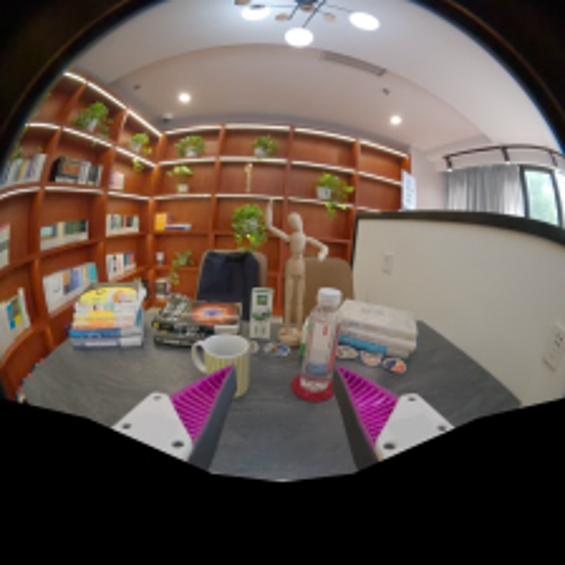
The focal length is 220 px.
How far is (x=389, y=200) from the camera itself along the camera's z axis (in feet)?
8.199

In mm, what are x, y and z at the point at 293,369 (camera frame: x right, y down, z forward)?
(21, 190, 449)

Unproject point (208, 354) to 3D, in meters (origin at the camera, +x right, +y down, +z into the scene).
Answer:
(-0.120, 0.115, 0.321)

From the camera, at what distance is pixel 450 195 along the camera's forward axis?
2202 mm

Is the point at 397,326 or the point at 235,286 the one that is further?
the point at 235,286

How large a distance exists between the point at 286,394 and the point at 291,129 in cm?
254.3

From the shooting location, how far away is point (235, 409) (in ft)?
1.038

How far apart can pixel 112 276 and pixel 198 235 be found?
1.151 m

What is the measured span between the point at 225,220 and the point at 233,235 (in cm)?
20.3

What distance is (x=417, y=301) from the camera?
0.782 metres

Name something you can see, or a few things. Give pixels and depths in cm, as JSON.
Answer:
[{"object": "grey table", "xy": [273, 425], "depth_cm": 29.2}, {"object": "wooden mannequin", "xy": [296, 261], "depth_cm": 52.1}]

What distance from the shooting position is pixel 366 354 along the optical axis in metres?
0.508

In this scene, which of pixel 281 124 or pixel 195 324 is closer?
pixel 195 324

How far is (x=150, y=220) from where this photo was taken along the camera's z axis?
7.385ft

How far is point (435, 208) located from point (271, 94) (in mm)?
2461

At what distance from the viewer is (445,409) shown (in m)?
0.280

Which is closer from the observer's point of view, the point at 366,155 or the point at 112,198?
the point at 112,198

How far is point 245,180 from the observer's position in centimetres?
233.0
